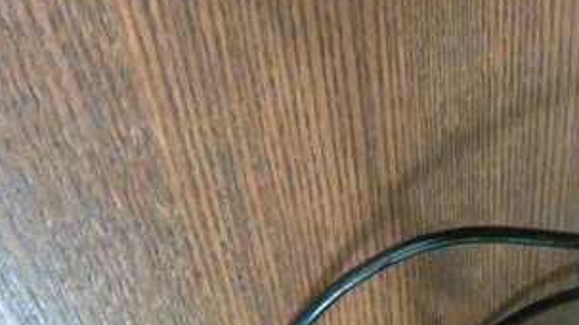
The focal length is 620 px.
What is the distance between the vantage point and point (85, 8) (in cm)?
10.4

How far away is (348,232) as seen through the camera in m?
0.14

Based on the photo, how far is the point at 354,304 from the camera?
14.6 cm

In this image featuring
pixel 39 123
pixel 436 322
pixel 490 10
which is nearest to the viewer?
pixel 39 123

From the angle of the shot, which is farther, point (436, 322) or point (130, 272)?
point (436, 322)

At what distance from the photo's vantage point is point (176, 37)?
0.363 feet

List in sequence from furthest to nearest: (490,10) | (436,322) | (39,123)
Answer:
(436,322) > (490,10) > (39,123)

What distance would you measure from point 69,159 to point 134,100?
15 mm

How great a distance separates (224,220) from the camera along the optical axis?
126 millimetres

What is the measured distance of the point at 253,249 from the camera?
0.13 m

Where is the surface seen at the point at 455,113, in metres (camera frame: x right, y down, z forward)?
(0.037, -0.011, 0.136)

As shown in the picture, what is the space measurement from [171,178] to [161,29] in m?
0.03

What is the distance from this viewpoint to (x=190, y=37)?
111mm

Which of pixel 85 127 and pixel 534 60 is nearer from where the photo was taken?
pixel 85 127

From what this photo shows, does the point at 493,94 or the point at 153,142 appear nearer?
the point at 153,142

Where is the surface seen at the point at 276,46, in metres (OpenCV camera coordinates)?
(-0.002, -0.021, 0.117)

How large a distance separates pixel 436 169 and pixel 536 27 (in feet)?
0.12

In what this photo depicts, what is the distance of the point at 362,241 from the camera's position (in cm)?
14.0

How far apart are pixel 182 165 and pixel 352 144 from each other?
0.04 m

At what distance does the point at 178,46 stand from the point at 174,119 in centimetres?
1.3

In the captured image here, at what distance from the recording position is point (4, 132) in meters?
0.11

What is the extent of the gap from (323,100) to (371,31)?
0.053ft

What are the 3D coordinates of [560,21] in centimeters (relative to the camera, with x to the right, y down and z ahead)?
(6.1, -3.2, 13.7)
